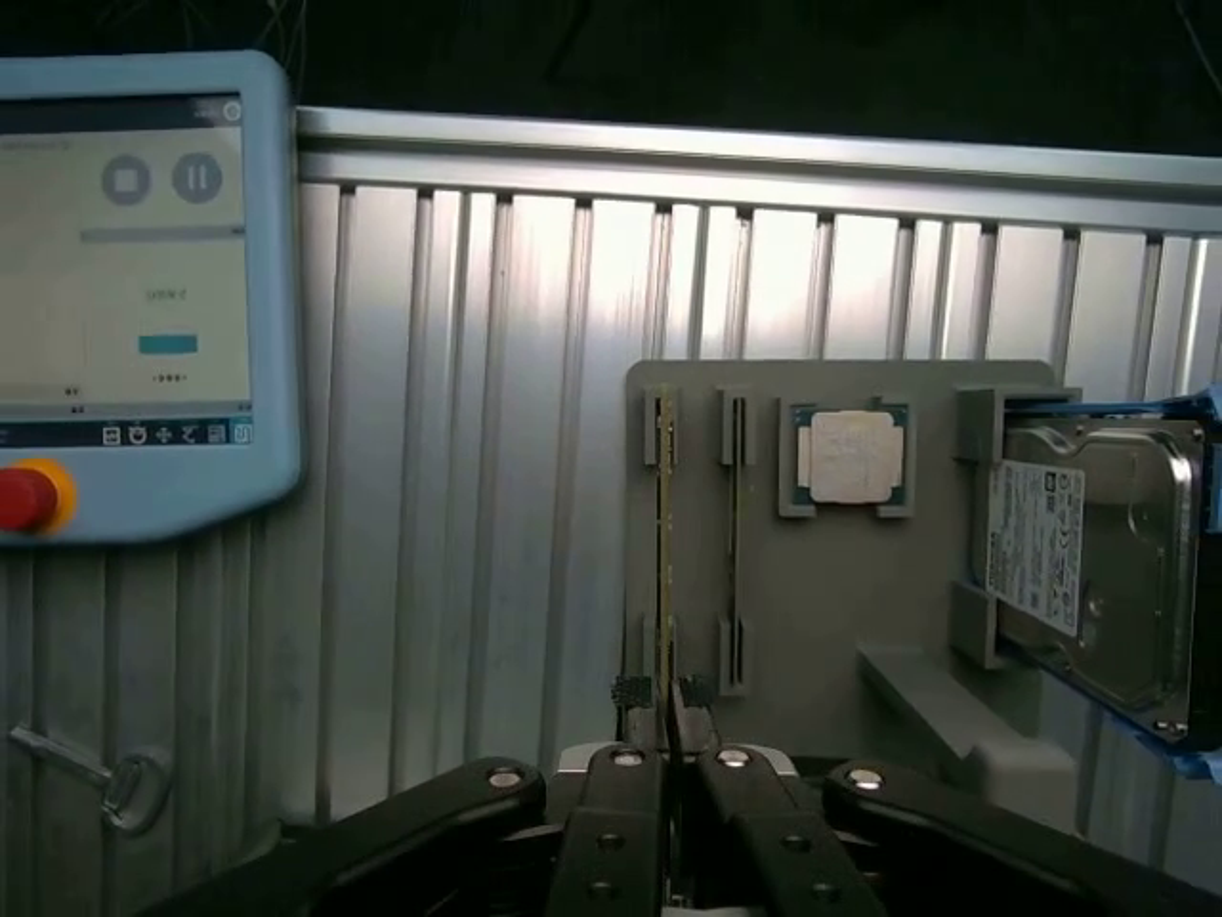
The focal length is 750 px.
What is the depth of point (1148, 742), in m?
0.244
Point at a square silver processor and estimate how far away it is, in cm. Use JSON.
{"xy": [852, 459], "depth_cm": 35.7}
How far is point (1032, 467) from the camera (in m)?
0.306
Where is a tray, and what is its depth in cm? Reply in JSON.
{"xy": [841, 633], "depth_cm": 37.4}
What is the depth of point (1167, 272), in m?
0.366
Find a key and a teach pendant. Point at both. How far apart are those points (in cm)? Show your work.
Key: at (86, 776), depth ≈ 40.1 cm
Teach pendant: at (132, 287), depth ≈ 35.5 cm
Gap in the image plane ≈ 25.9 cm
Depth gap = 40.1 − 35.5 = 4.6 cm
Distance = √(gap in the image plane² + depth gap²) = √(25.9² + 4.6²) = 26.3 cm
